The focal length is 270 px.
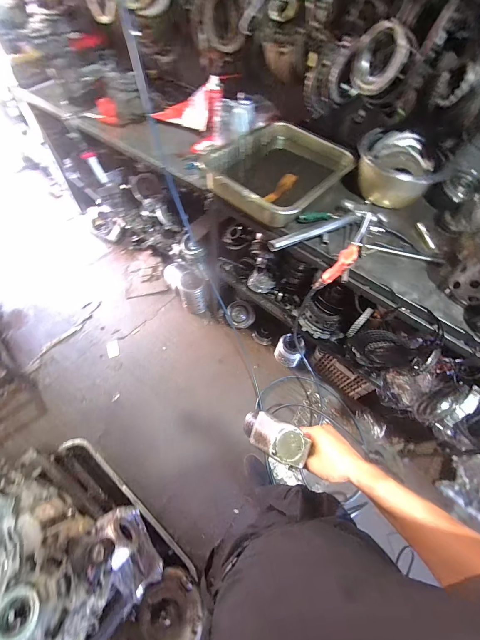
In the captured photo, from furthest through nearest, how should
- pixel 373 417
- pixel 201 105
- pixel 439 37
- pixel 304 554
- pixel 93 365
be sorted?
pixel 93 365 > pixel 373 417 > pixel 201 105 > pixel 439 37 > pixel 304 554

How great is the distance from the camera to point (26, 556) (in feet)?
2.033

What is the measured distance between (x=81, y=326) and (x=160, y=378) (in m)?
0.614

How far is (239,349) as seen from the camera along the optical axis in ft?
5.032

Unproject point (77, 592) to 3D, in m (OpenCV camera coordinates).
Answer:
(-0.371, 0.622, 0.606)

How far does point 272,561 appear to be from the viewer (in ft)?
1.189

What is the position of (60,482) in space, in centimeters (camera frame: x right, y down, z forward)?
(-64.3, 58.5, 95.4)

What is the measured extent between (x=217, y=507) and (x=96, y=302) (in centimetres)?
136.2

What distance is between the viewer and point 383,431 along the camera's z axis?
1366 millimetres

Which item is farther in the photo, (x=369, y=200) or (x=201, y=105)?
(x=201, y=105)

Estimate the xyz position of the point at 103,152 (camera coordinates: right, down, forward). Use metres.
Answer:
(-0.744, -0.909, 1.446)

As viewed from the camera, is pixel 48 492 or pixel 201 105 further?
pixel 201 105

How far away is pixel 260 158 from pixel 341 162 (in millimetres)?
325

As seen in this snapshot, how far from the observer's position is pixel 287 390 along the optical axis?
4.882ft

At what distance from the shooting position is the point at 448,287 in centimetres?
76.8

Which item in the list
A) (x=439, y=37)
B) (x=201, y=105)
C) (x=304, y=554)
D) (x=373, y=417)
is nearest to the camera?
(x=304, y=554)

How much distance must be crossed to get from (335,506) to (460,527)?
0.714 ft

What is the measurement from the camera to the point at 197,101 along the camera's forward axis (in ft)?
4.143

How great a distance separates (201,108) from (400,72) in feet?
2.707

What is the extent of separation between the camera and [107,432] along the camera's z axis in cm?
135.4

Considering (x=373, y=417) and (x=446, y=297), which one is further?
(x=373, y=417)

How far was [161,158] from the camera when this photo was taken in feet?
3.573

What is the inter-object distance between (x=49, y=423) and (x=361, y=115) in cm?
197.6
